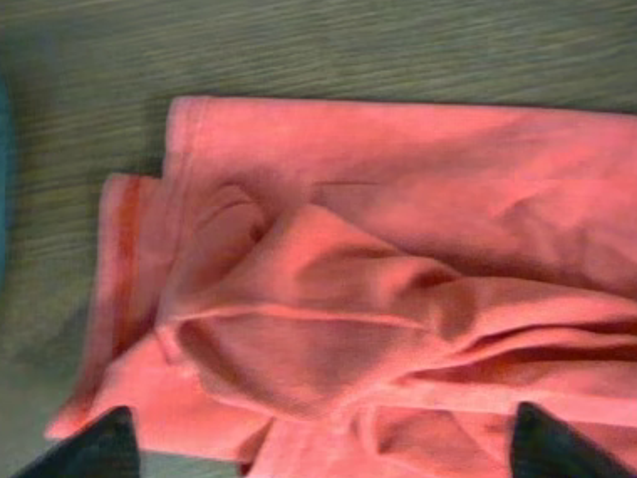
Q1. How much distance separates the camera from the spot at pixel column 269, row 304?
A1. Roughly 7.2 inches from the viewpoint.

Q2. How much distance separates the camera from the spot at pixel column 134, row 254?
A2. Roughly 8.9 inches from the viewpoint.

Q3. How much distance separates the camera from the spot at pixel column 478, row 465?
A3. Roughly 8.2 inches from the viewpoint.

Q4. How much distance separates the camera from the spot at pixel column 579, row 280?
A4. Roughly 8.6 inches from the viewpoint.

